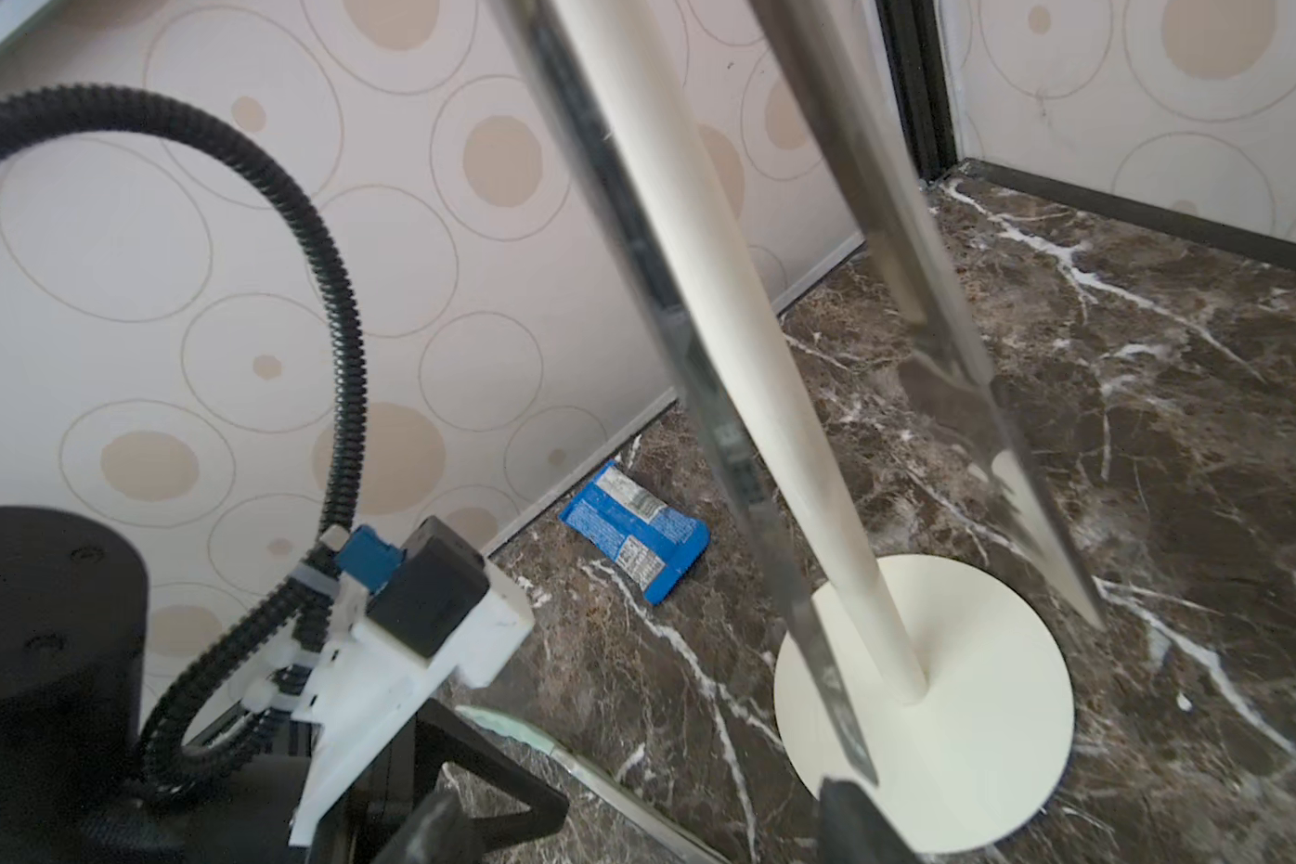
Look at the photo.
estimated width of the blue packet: 55 millimetres
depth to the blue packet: 452 millimetres
